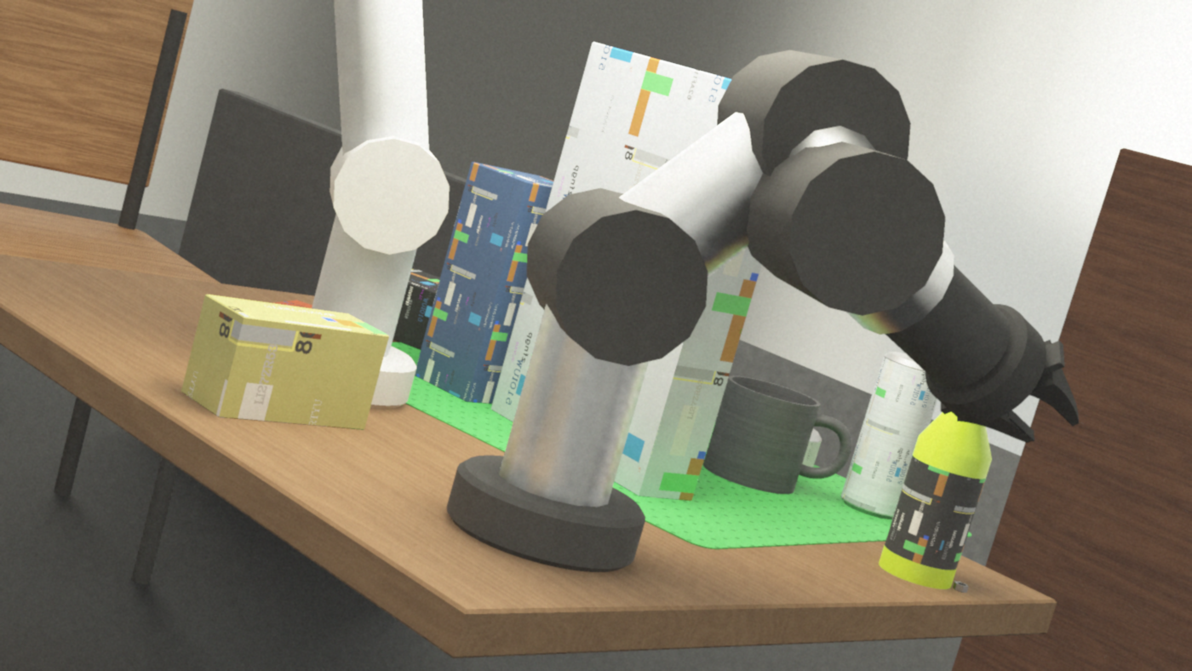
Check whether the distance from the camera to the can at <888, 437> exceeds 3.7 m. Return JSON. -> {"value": false}
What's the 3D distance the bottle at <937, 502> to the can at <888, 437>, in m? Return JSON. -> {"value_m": 0.19}
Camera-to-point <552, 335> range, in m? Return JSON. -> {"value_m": 1.12}
